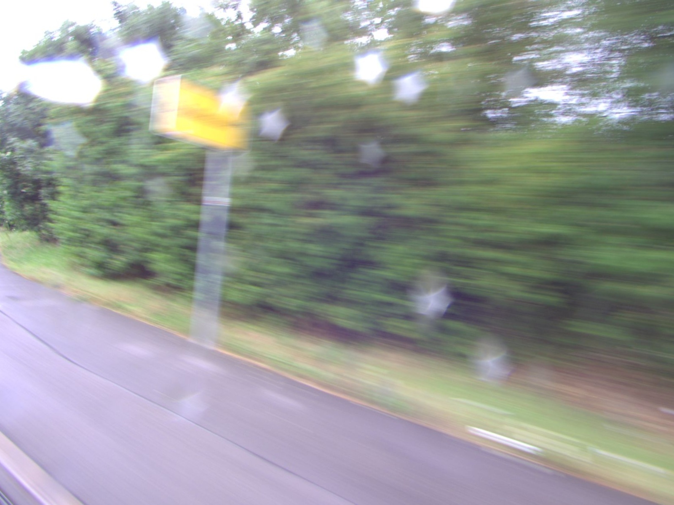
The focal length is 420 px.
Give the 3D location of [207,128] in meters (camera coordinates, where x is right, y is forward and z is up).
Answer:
(-1.50, 4.96, 1.39)

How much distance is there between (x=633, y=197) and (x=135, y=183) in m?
6.90

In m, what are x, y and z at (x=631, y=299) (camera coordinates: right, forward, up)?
(2.59, 3.55, -0.40)

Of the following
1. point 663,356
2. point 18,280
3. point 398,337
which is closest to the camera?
point 663,356

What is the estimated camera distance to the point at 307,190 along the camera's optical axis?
17.4 ft

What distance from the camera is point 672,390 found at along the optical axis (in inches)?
156

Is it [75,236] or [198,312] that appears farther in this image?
[75,236]

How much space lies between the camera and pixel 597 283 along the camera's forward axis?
4541 mm

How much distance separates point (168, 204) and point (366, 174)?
3534 mm

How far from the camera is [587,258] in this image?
3772mm

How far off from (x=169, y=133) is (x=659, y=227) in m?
5.00

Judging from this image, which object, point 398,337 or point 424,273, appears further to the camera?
point 424,273

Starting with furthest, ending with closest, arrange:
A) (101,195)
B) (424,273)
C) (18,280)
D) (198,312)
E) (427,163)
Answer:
(18,280), (101,195), (198,312), (424,273), (427,163)

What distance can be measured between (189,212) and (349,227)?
2954mm

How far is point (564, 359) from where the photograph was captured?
15.1 ft

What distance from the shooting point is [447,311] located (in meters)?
4.98

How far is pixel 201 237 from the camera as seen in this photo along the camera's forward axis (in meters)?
6.47

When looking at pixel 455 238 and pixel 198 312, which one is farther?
pixel 198 312

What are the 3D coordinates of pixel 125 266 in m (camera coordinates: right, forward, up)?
(-3.95, 7.95, -0.26)

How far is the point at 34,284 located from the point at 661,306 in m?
10.5

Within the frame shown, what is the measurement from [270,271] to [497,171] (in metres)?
2.99

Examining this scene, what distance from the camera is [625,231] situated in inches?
156

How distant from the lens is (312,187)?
207 inches
